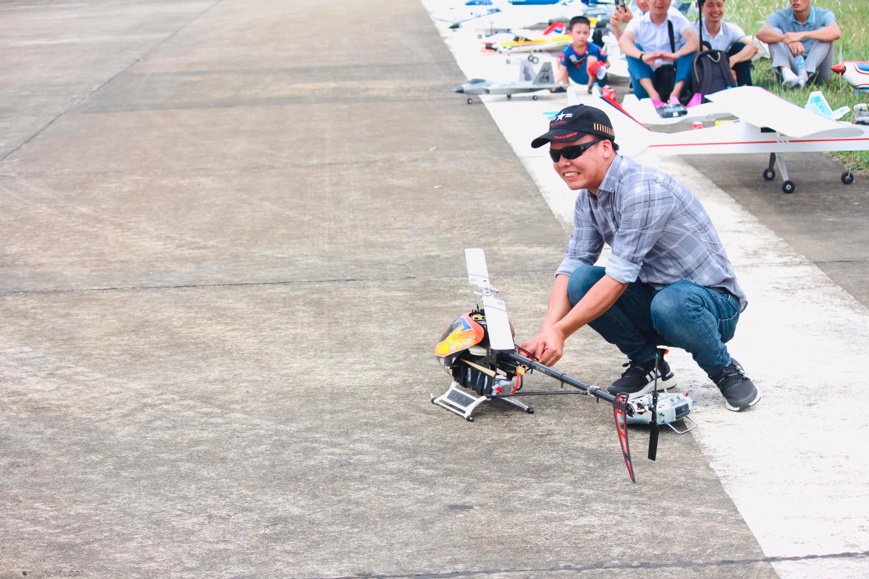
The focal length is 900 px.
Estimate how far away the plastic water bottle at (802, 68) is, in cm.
1036.7
